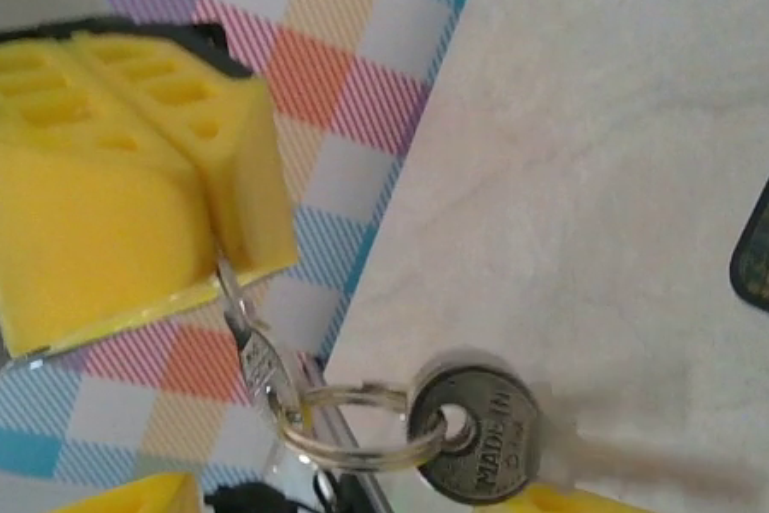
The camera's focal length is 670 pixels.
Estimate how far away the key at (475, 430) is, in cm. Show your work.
True span ≈ 1.7 cm
Endpoints: (475, 363), (475, 505)
Apparent span = 505 − 363 = 142 px
Depth = focal length × true span ÷ apparent span = 670 × 1.7 ÷ 142 = 8.0 cm
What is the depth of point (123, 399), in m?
0.785
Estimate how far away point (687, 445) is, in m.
0.314
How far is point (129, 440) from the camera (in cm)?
80.2
